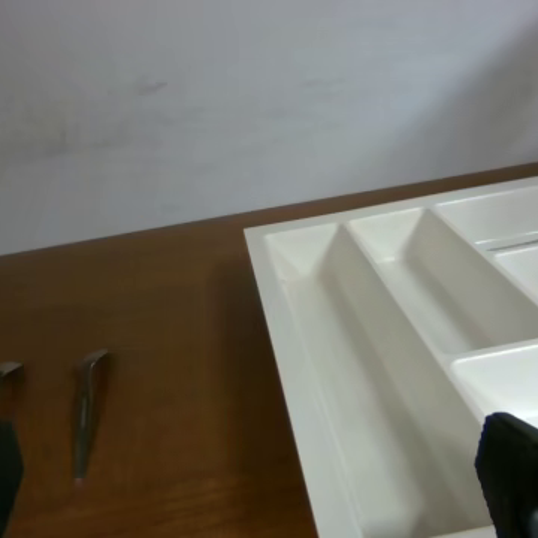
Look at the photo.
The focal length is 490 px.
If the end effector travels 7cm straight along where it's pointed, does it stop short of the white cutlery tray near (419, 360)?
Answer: Yes
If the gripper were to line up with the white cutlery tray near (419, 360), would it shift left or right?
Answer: Right
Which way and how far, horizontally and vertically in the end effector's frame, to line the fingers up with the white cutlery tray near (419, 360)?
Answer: Right 10.3cm, down 11.1cm
